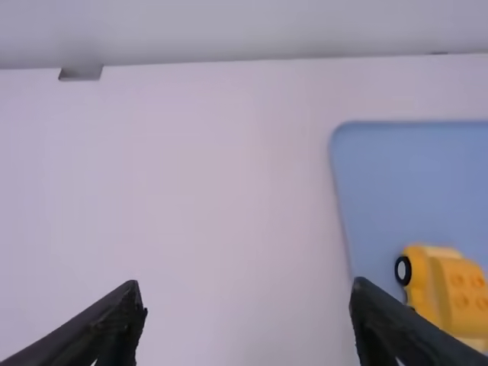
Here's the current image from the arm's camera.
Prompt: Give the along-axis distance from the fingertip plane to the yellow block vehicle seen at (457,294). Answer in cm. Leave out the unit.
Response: 10.6

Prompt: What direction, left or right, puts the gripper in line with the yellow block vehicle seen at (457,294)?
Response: right

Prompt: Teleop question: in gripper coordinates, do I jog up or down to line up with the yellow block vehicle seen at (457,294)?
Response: down

